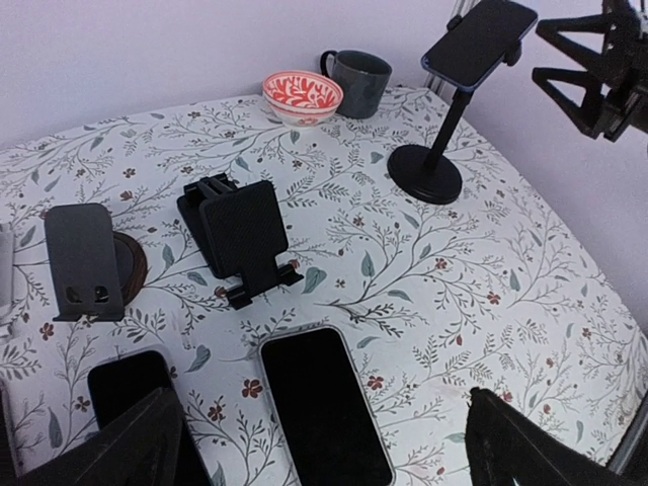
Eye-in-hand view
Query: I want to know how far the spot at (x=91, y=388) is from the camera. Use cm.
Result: 21.5 cm
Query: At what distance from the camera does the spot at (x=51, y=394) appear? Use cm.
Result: 20.7 cm
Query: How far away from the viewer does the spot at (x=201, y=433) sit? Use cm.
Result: 22.5 cm
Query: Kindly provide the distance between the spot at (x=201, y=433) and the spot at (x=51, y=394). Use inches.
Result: 5.4 in
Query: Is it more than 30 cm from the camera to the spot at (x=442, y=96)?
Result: Yes
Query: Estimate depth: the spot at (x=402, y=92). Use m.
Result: 0.639 m
